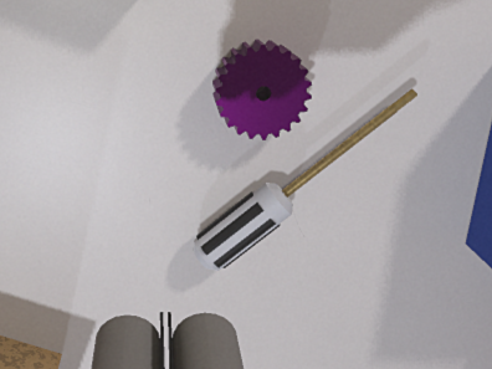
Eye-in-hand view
EE-frame delta to the point at (254, 358): 0.046 metres right, then 0.109 metres down, then 0.138 metres forward
camera range to the screwdriver @ (270, 204): 0.248 metres
distance, fingertips to the gear @ (270, 100): 0.134 metres
